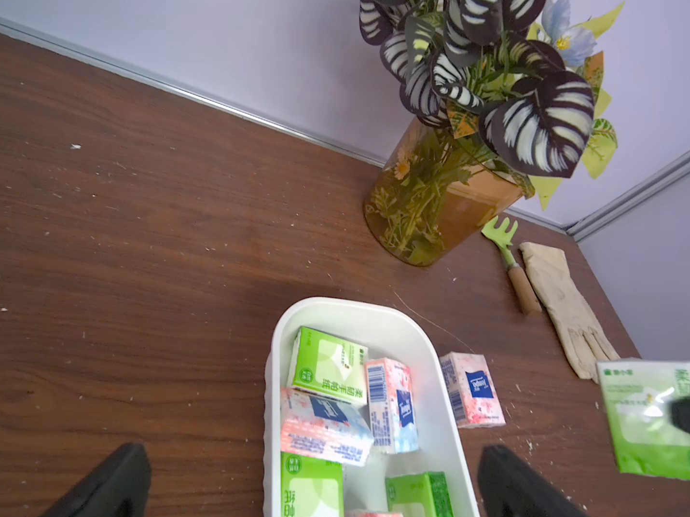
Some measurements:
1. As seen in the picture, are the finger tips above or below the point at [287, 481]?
above
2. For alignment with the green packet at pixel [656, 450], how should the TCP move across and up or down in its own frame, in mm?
238 right / 123 down
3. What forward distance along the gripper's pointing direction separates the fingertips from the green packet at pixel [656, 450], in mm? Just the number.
87
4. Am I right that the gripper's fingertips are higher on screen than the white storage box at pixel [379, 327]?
no
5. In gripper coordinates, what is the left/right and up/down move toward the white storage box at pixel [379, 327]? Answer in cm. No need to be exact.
6 right / 11 down
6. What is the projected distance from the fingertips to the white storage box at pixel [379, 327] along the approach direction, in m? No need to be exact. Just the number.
0.21
